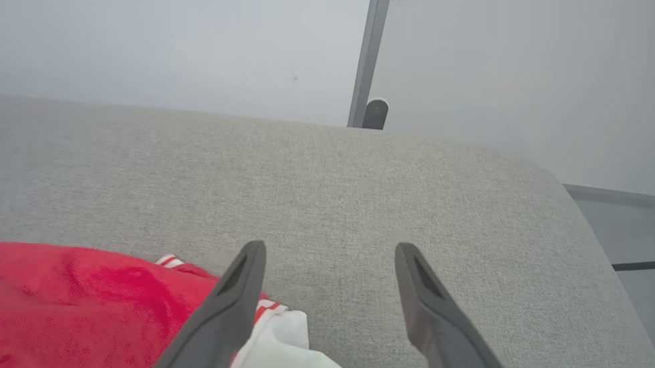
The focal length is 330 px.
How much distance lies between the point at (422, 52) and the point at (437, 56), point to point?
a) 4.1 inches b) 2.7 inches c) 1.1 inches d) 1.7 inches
c
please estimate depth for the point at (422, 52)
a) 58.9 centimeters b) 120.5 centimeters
a
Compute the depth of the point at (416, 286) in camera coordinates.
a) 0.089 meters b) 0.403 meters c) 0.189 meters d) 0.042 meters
a
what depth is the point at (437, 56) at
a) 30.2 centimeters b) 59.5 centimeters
b
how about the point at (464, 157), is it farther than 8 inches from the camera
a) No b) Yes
b
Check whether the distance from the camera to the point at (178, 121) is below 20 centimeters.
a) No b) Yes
a
